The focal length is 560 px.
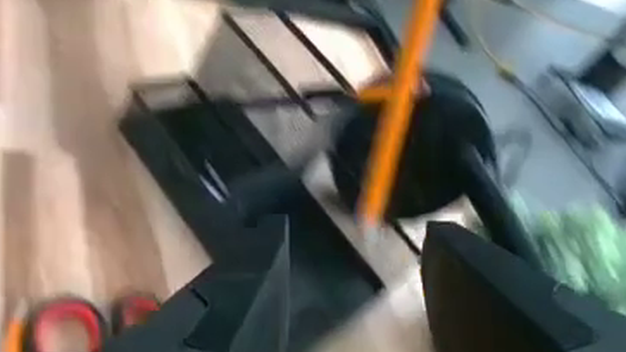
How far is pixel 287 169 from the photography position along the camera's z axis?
37.6 cm

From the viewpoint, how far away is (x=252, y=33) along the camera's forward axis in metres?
0.36

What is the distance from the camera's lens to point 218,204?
1.137 ft

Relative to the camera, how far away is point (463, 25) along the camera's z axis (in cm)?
325.9

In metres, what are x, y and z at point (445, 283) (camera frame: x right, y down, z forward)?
(0.021, 0.017, 0.090)

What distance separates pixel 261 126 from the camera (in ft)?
1.25

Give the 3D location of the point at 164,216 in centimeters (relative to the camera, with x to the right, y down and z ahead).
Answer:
(-9.5, 2.5, 35.8)

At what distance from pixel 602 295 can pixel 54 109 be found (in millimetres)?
351

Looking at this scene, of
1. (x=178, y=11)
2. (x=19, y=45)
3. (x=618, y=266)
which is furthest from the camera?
(x=178, y=11)

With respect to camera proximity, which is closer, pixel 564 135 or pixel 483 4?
pixel 564 135

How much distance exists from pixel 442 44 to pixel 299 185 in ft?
9.00

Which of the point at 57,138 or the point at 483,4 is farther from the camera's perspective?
the point at 483,4

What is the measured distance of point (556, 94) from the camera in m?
3.17

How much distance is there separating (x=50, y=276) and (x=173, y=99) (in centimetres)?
14.4

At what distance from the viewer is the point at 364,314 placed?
38.6cm

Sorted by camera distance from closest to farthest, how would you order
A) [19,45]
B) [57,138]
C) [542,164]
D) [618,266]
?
[618,266]
[57,138]
[19,45]
[542,164]

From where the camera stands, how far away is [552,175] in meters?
2.58

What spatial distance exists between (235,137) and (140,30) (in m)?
0.15

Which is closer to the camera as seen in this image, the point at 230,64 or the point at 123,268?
the point at 123,268

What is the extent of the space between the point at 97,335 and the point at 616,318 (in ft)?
0.88

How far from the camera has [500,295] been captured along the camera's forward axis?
7.2 cm

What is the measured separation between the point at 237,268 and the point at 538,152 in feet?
9.18

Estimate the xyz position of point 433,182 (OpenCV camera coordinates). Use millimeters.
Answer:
(89, 4, 412)
